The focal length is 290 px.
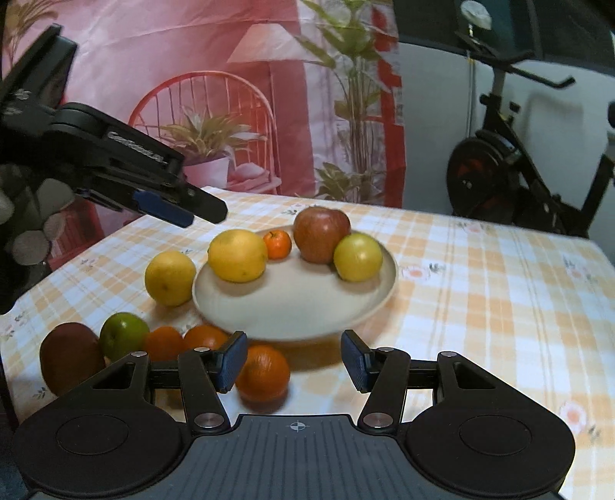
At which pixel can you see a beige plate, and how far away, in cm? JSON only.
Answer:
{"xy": [296, 312], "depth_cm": 25.2}

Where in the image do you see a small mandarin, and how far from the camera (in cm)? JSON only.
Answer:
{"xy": [277, 244], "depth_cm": 31.8}

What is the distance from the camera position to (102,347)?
0.19 metres

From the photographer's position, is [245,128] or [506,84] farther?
[506,84]

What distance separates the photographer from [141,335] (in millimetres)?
202

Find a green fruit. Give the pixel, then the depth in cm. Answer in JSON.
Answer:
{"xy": [124, 334], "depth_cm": 19.3}

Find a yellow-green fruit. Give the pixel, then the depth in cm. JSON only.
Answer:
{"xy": [357, 256], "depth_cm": 25.7}

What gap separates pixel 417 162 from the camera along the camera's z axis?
4.408ft

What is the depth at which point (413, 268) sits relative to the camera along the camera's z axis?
0.29 m

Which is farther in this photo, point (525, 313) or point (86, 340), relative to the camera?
point (525, 313)

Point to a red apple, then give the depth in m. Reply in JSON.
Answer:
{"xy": [321, 234], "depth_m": 0.282}

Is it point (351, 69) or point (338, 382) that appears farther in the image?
point (351, 69)

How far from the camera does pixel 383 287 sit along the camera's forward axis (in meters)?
0.26

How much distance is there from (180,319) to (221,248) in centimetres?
8.1

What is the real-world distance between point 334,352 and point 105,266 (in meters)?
0.37

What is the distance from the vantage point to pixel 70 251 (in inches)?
24.09

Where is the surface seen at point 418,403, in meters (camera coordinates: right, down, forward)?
(0.081, 0.088, 0.160)

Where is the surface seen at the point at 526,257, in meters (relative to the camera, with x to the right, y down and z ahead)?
(0.302, -0.014, 0.282)

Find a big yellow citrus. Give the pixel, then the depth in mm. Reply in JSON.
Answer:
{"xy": [237, 255], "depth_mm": 270}

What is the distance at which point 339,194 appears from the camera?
92.6 cm

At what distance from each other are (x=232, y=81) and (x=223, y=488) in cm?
80.0

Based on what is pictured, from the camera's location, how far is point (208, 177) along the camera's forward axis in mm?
721

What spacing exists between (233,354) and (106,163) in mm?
121
